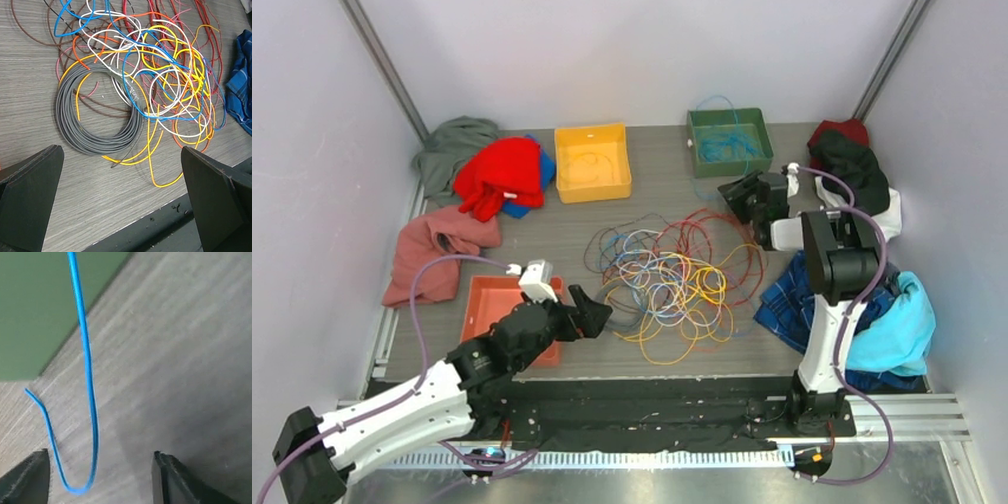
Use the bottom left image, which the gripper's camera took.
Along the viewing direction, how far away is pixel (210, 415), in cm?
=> Depth: 14.0 cm.
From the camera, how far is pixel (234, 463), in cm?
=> Approximately 13.2 cm.
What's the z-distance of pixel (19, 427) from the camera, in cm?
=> Pixel (19, 427) sits about 25.1 cm away.
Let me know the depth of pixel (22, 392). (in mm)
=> Somewhere near 247 mm.
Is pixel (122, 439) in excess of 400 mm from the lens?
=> no
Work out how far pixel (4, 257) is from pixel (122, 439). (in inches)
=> Somewhere around 3.5 in.
